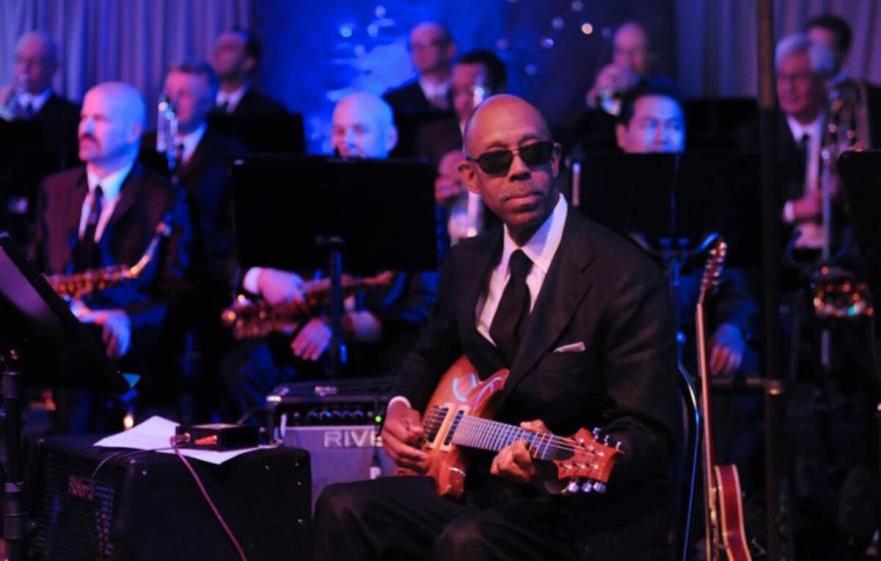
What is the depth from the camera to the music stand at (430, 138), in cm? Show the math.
Opposite edges: (398, 136), (460, 136)
Actual size parallel to the image plane ≈ 34.4 cm
Size in pixels = 460 - 398 = 62 px
Focal length ≈ 2750 px
Distance from the camera = focal length * actual size / size in pixels = 2750 * 34.4 / 62 = 1525.8 cm
